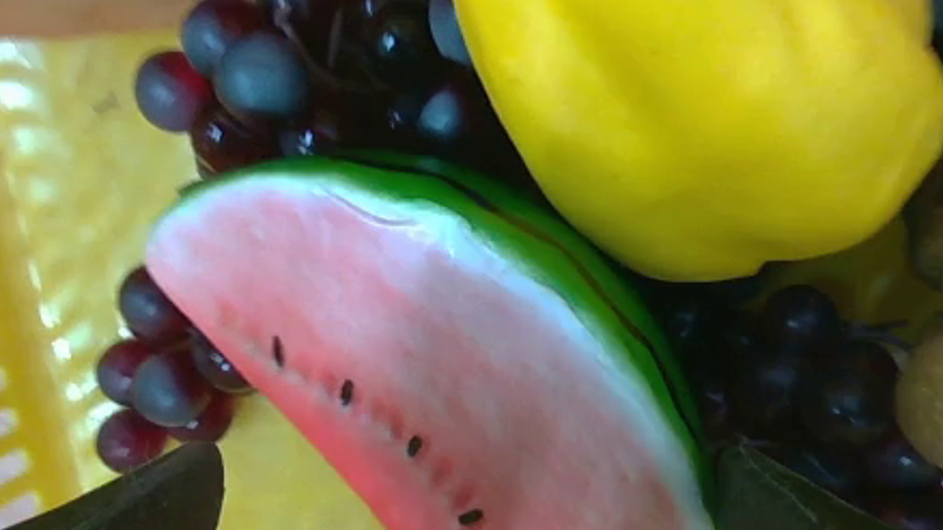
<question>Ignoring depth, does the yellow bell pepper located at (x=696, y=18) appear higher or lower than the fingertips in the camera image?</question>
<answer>Higher.</answer>
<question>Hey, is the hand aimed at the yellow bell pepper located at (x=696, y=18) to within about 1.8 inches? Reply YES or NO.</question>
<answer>NO.</answer>
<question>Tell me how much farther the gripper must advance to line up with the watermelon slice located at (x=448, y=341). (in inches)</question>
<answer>About 0.8 inches.</answer>
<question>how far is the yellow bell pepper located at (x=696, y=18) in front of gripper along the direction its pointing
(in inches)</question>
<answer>About 1.5 inches.</answer>
